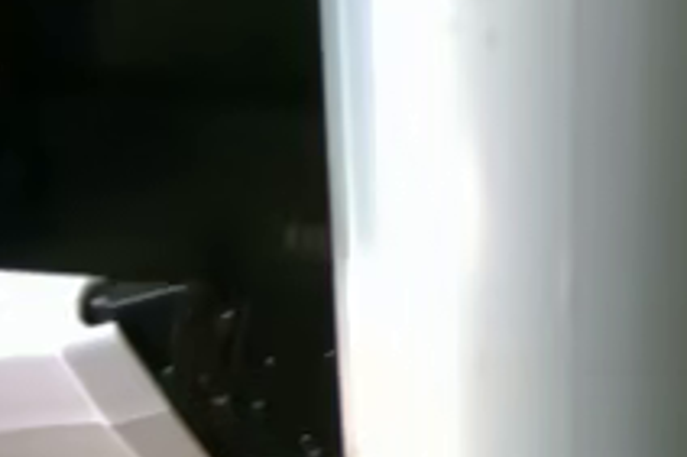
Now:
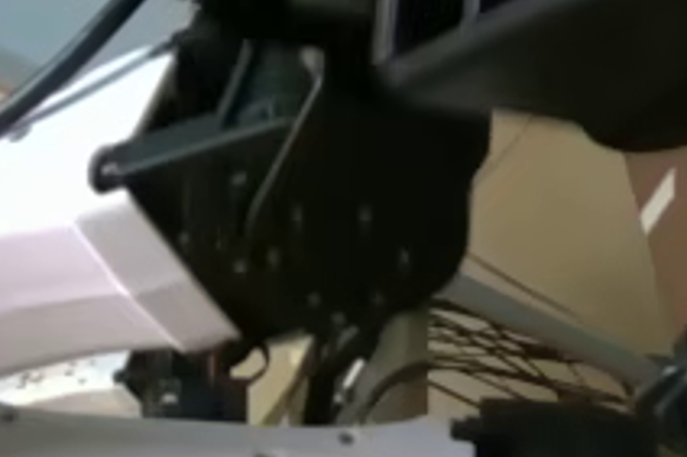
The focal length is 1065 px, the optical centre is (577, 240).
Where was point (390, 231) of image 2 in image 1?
moved
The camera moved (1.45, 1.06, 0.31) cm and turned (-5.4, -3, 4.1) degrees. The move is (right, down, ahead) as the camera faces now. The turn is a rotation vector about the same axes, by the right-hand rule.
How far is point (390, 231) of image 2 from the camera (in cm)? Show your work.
In image 1: it moved, so can't triangulate
Depth by eye ~ 22.7 cm
